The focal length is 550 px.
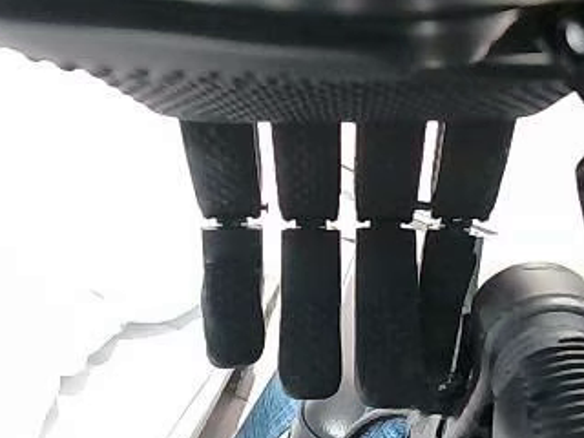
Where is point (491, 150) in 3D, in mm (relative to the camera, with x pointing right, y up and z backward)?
(36, 12, -100)

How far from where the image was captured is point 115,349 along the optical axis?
34.1cm

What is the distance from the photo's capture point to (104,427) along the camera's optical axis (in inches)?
11.70

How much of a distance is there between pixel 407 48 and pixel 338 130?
0.169ft

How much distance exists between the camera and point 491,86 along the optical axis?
6.4cm

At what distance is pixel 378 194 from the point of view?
0.109 metres

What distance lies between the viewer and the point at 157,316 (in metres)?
0.391

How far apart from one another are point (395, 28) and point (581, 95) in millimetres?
21

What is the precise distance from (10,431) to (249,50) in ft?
0.803

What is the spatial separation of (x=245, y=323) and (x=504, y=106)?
0.247ft

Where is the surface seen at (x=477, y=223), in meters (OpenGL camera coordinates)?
(0.038, -0.001, -0.111)

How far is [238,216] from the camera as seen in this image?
11.9 cm

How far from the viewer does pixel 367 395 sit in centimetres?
11.2

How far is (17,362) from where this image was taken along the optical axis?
284mm

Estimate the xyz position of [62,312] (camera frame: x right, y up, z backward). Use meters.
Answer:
(-0.132, -0.056, -0.338)

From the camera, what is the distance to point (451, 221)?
4.32 inches
